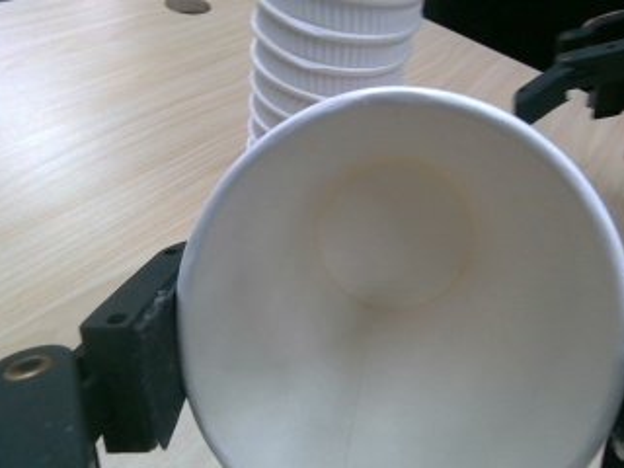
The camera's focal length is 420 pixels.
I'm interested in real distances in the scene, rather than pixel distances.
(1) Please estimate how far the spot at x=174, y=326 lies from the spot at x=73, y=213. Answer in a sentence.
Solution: It comes to 22.1 centimeters.
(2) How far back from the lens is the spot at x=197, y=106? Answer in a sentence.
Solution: It's roughly 35.3 centimeters from the lens.
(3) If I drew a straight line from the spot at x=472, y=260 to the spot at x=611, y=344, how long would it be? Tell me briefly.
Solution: Close to 4.8 centimeters.
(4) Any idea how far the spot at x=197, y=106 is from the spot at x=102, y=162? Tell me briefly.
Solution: Roughly 9.6 centimeters in a straight line.
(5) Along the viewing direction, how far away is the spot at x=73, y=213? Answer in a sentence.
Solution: It's about 26.1 centimeters away.
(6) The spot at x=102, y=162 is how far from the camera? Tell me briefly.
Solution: Roughly 29.3 centimeters from the viewpoint.
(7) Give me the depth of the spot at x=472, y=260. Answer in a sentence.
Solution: That's 11.3 centimeters.
